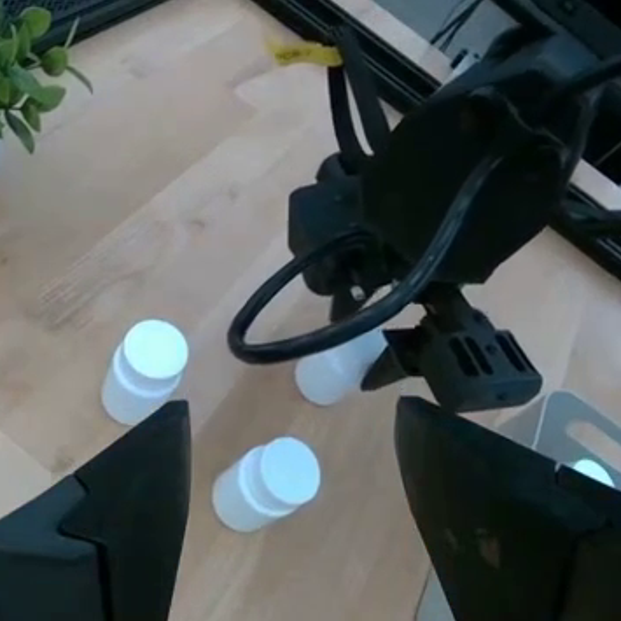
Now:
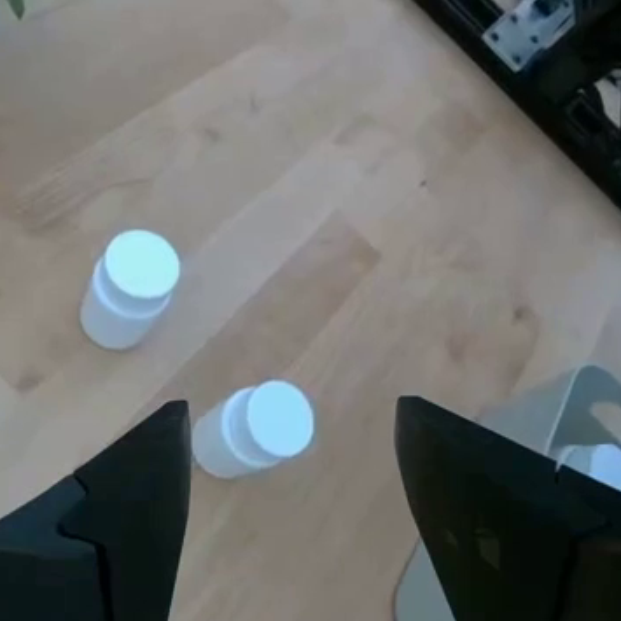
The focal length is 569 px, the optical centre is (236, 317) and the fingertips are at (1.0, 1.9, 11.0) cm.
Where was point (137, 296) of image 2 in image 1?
[154, 377]
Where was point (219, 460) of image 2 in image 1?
[241, 515]
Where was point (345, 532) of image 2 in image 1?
[361, 570]
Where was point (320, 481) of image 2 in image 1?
[333, 526]
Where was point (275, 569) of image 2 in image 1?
[302, 610]
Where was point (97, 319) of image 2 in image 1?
[117, 400]
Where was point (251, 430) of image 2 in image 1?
[265, 482]
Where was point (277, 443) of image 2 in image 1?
[290, 492]
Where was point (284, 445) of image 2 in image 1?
[296, 493]
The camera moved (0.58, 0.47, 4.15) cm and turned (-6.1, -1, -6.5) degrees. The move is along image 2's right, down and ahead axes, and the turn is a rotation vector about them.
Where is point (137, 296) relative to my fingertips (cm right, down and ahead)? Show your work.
Match in image 1: (154, 377)
Lens distortion: small
Corrected for the turn = (154, 377) rotated by (6.1, 1, 6.5) degrees = (162, 307)
Parallax in x = 162 - 137 = 25 px
Pixels from centre = 162 - 236 = -74 px
Depth = (focal length * move right - pixels from centre * move ahead) / parallax = (569 * 0.58 - (-74) * 4.15) / 25 = (330.02 - (-307.1)) / 25 = 637.12 / 25 = 25.5 cm
Right of the camera = (x - centre x) * depth / focal length = (137 - 236) * 25.5 / 569 = -4.4 cm
Down from the camera = (y - centre y) * depth / focal length = (296 - 317) * 25.5 / 569 = -0.9 cm
From the fingertips = (right, down, depth) - fingertips = (-4.4, -0.9, 25.5) - (1.0, 1.9, 11.0) = (-5.4, -2.8, 14.5) cm
Between the fingers? no
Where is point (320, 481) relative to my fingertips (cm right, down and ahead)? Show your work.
Match in image 1: (333, 526)
Lens distortion: small
Corrected for the turn = (333, 526) rotated by (6.1, 1, 6.5) degrees = (320, 470)
Parallax in y = 470 - 481 = -11 px
Pixels from centre = 470 - 317 = 153 px
Depth = (focal length * move down - pixels from centre * move ahead) / parallax = (569 * 0.47 - 153 * 4.15) / (-11) = (267.43 - 634.95) / (-11) = -367.52 / (-11) = 33.4 cm
Right of the camera = (x - centre x) * depth / focal length = (320 - 236) * 33.4 / 569 = 4.9 cm
Down from the camera = (y - centre y) * depth / focal length = (481 - 317) * 33.4 / 569 = 9.6 cm
From the fingertips = (right, down, depth) - fingertips = (4.9, 9.6, 33.4) - (1.0, 1.9, 11.0) = (3.9, 7.7, 22.4) cm
Between the fingers? no
